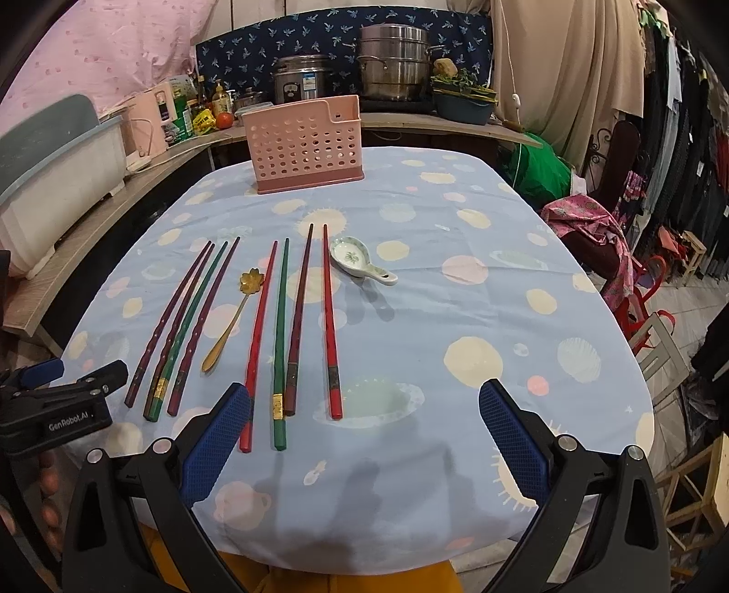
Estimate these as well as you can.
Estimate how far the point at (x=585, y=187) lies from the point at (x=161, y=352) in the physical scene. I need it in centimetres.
roughly 145.2 cm
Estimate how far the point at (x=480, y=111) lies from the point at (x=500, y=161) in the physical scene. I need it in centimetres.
roughly 25.4 cm
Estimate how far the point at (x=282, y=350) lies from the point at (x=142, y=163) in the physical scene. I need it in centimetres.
roughly 75.1 cm
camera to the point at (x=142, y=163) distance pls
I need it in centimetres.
roughly 51.4 cm
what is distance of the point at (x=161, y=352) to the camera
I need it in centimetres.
roughly 21.7 cm
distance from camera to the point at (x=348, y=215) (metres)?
roughly 0.357 m
